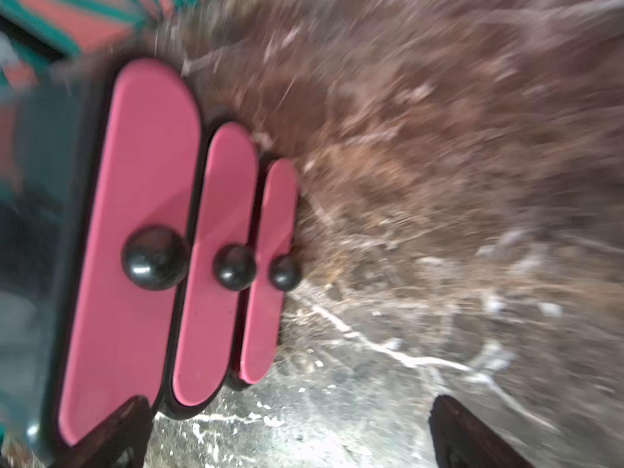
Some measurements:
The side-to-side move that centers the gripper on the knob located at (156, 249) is six centimetres to the left.
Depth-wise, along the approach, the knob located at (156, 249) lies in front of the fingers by five centimetres.
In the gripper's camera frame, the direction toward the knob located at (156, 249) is up.
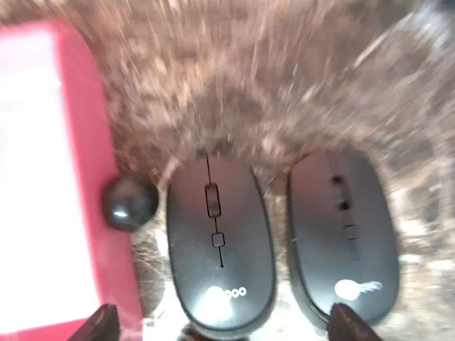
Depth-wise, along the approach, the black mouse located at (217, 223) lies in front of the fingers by five centimetres.
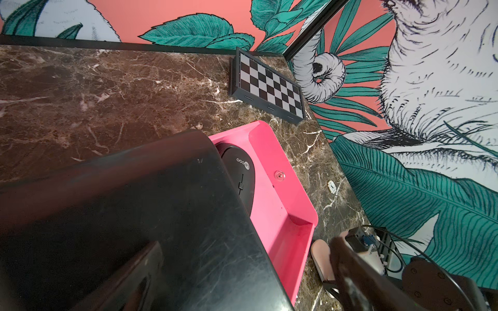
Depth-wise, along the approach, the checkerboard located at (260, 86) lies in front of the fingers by forty-two centimetres.
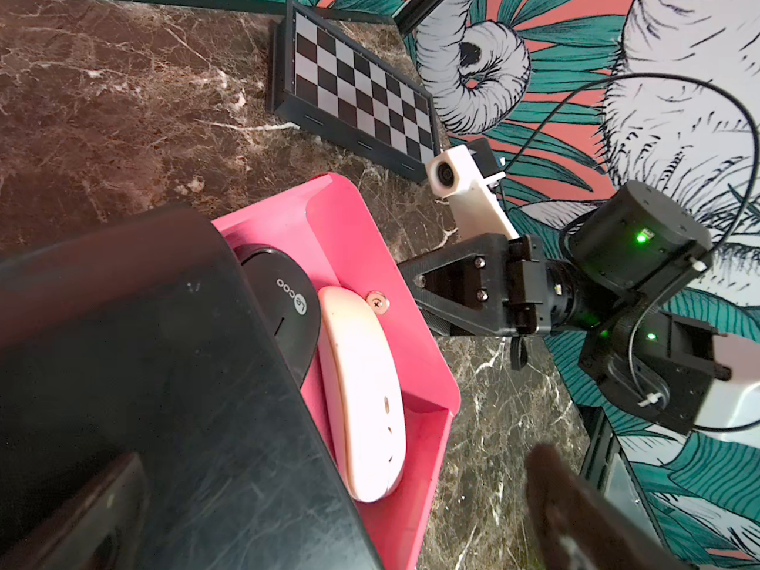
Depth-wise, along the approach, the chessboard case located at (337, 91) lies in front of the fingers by forty-one centimetres.
